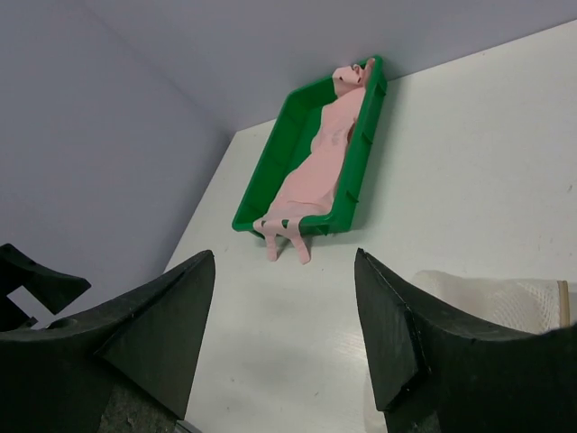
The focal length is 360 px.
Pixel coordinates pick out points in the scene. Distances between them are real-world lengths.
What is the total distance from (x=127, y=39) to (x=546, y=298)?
1002 mm

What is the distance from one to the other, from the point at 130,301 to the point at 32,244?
814mm

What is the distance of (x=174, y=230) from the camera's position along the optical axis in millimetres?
955

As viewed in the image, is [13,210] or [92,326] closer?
[92,326]

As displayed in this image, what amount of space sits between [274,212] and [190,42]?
1.571ft

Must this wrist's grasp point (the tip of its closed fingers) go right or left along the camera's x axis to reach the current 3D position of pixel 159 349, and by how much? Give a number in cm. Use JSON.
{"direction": "left", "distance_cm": 3.0}

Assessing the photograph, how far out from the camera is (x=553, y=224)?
15.06 inches

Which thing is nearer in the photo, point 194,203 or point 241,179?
point 241,179

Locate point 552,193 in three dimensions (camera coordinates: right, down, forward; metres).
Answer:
(0.293, -0.024, 0.400)

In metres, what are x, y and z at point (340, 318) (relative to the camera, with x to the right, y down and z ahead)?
(0.062, 0.144, 0.491)

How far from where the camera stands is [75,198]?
2.588 feet

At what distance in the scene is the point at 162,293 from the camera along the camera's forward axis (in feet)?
0.313

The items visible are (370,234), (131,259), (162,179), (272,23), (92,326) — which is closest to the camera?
(92,326)

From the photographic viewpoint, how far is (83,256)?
79.3cm

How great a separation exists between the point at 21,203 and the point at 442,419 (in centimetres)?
88.1

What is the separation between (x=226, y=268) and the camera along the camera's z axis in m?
0.724

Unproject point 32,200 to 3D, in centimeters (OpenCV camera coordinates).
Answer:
(-54.9, -2.9, 73.3)

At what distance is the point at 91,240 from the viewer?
808 mm

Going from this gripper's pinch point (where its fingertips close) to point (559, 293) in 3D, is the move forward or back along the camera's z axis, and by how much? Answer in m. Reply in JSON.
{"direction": "forward", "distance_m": 0.192}

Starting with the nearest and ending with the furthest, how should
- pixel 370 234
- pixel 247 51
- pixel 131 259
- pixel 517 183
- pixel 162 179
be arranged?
pixel 517 183, pixel 370 234, pixel 247 51, pixel 131 259, pixel 162 179

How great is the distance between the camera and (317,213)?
0.584 metres

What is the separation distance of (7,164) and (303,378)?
71.1cm

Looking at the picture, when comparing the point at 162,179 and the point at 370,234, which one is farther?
the point at 162,179

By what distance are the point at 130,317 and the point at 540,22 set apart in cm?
68.3

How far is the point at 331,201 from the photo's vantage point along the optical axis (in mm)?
588

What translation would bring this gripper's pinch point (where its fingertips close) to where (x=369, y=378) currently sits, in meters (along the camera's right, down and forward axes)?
(0.092, 0.175, 0.267)

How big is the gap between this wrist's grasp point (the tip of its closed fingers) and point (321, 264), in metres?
0.425
